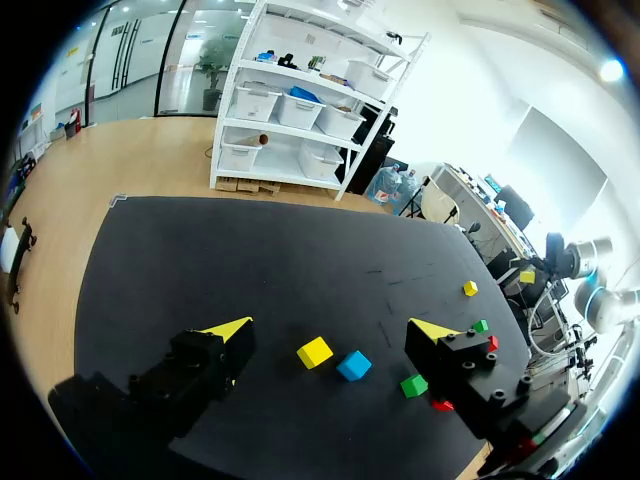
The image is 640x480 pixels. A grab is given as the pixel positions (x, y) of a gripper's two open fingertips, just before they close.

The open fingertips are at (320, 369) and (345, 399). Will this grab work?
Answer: No

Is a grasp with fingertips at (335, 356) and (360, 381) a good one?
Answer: Yes

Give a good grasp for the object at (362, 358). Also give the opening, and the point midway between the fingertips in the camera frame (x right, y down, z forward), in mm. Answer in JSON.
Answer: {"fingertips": [[337, 353], [363, 380]], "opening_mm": 55, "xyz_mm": [29, 171, 256]}

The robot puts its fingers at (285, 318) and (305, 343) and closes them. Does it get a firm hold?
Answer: No

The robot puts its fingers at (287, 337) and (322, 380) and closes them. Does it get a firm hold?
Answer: Yes

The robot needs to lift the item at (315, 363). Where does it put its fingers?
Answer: [[296, 338], [326, 371]]

